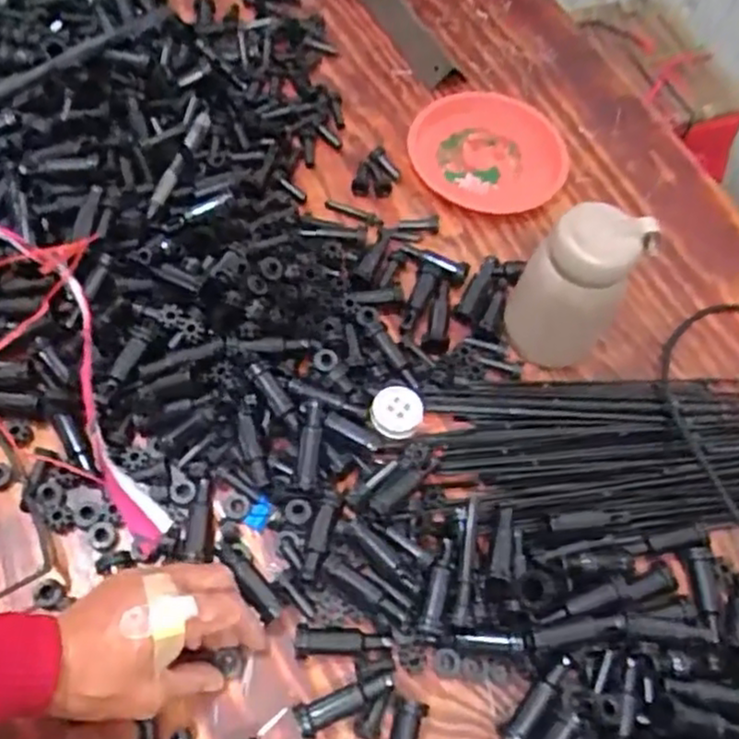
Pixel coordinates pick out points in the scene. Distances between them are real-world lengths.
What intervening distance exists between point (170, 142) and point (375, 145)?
208 mm

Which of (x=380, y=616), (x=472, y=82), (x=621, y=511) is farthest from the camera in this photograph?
(x=472, y=82)

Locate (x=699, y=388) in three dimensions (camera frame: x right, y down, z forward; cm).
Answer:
(29.1, 1.7, 64.5)

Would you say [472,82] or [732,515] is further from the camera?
[472,82]

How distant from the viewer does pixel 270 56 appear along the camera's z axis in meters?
0.810

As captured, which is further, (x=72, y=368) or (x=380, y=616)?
(x=72, y=368)

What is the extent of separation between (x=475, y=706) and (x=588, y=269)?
31.9 cm

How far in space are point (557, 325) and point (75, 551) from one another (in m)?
0.406

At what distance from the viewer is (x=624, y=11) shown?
4.776ft

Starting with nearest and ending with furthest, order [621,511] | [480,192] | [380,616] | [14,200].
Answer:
[380,616] → [621,511] → [14,200] → [480,192]

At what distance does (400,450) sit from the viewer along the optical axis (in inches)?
22.57

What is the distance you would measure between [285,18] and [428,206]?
1.028ft

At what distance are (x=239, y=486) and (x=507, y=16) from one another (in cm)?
68.3

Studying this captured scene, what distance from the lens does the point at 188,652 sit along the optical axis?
48.8 centimetres

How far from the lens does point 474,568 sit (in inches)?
20.28

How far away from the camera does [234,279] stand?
0.595 meters

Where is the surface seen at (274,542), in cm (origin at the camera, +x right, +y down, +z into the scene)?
(-7.1, 12.8, 54.4)

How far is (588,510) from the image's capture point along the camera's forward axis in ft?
1.832

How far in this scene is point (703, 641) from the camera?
20.21 inches

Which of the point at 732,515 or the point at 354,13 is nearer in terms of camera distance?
the point at 732,515

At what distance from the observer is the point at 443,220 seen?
720 millimetres

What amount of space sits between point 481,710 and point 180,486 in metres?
0.268

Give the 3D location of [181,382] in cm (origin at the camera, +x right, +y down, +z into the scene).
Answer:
(-14.1, 1.0, 55.2)
